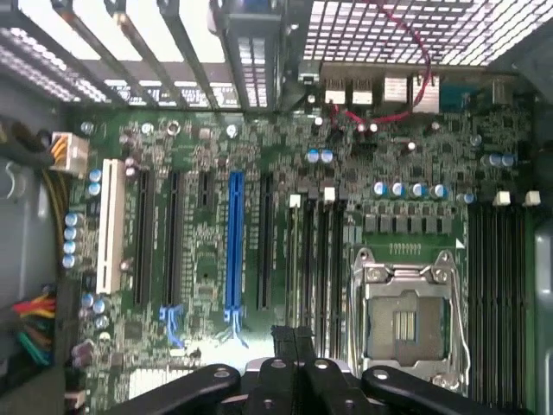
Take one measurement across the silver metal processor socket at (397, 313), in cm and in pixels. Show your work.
True size ~ 7.7 cm
Edges: (348, 311), (461, 317)
Size in pixels = sqrt((461 - 348)**2 + (317 - 311)**2) = 113 px
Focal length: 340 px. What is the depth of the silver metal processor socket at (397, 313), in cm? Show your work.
Depth = focal length * true size / size in pixels = 340 * 7.7 / 113 = 23.2 cm
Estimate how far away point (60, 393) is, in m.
0.198
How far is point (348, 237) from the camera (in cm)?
23.1
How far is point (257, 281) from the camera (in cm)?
22.9
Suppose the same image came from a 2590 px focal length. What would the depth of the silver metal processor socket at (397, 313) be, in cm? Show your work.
Depth = focal length * true size / size in pixels = 2590 * 7.7 / 113 = 176.5 cm
